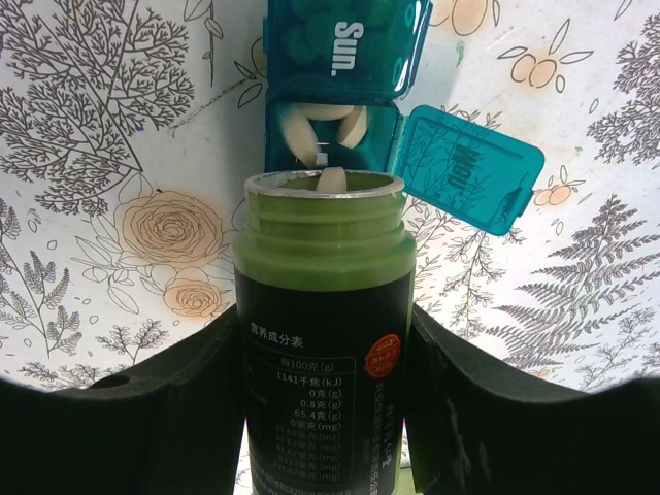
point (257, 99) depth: 0.13 m.
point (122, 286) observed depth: 0.18 m.
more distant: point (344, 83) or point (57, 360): Point (57, 360).
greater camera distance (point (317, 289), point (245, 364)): Point (245, 364).
